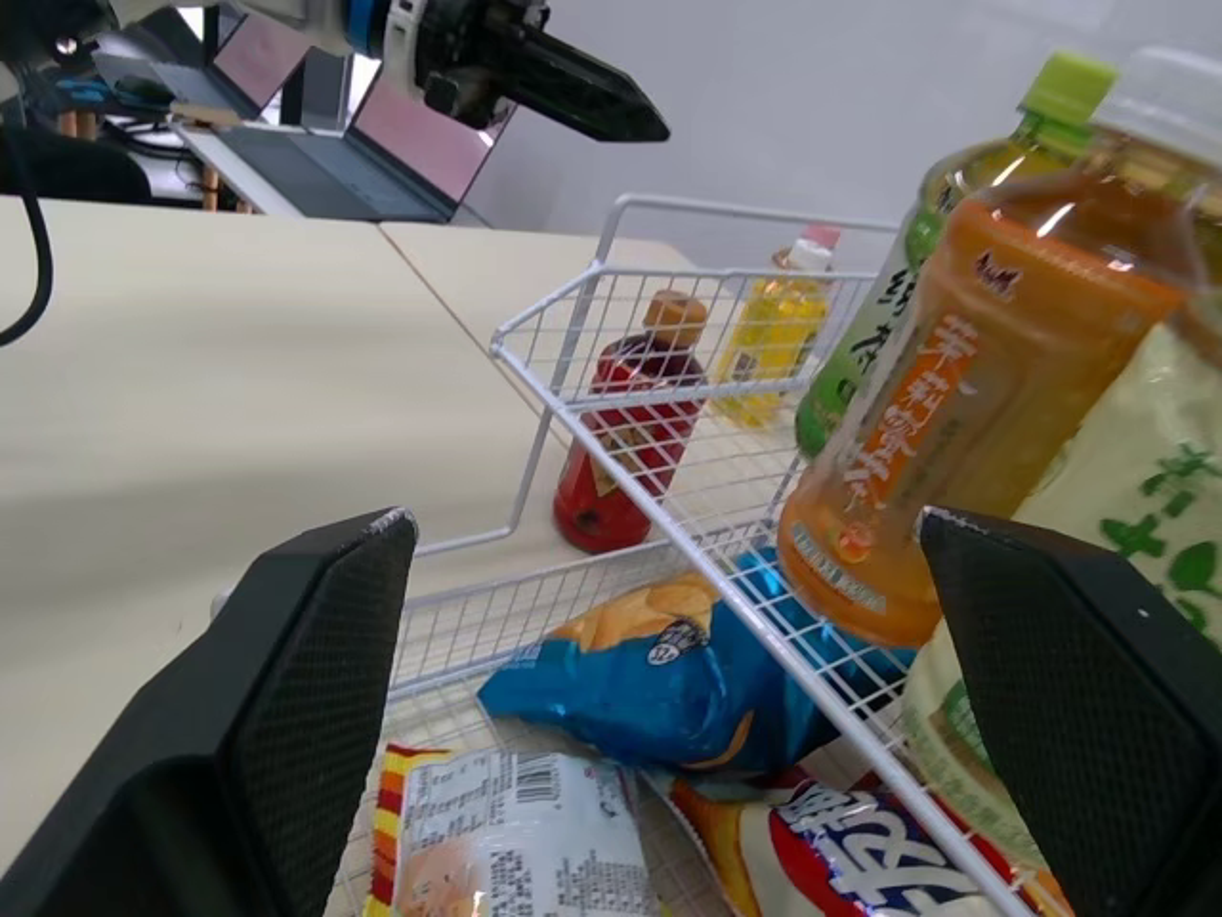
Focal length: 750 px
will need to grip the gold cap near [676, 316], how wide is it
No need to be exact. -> approximately 3 cm
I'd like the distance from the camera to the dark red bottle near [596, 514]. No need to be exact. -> approximately 42 cm
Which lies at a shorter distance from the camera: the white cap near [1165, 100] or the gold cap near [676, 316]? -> the white cap
